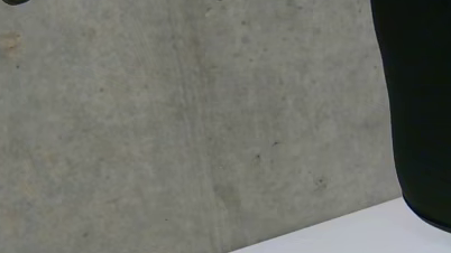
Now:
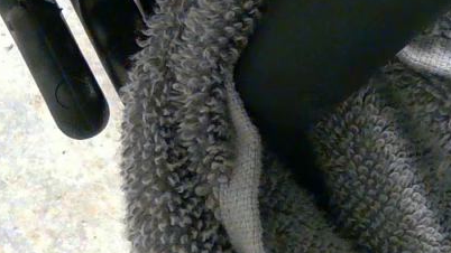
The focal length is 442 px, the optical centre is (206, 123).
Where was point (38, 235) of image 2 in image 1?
[57, 160]
